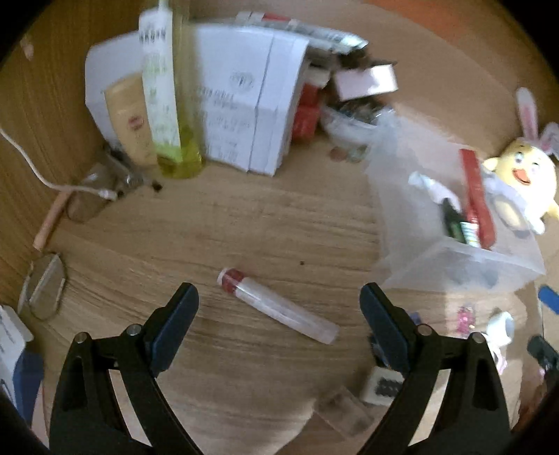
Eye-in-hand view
What depth does the camera see the surface at (449,152) at?
0.19m
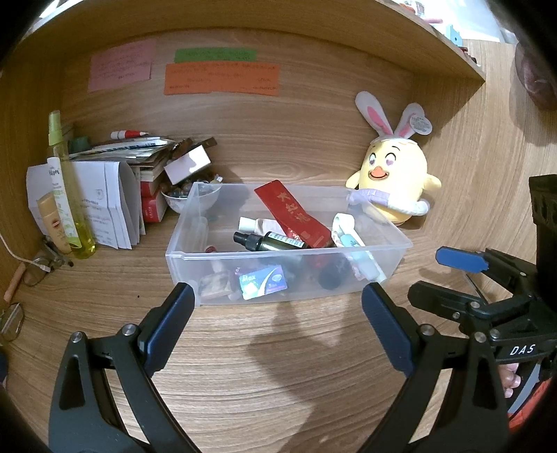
What depth does the camera see the surface at (241,138) at?
0.38m
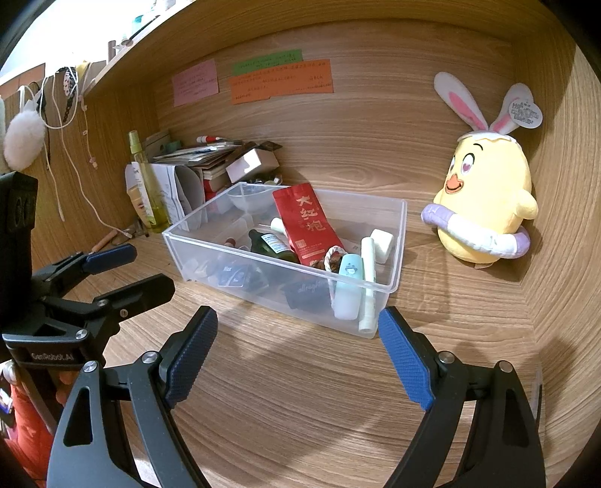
What depth does the camera see the surface at (184,267) at?
0.28m
